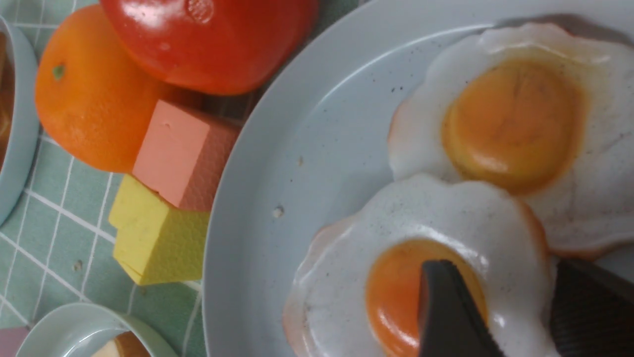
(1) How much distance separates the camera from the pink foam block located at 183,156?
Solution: 17.9 cm
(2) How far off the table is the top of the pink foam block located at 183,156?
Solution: 3.4 cm
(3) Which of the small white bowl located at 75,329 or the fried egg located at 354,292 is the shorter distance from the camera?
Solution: The fried egg
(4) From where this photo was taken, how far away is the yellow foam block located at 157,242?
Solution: 18.3 cm
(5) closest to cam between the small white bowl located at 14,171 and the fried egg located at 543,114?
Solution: The fried egg
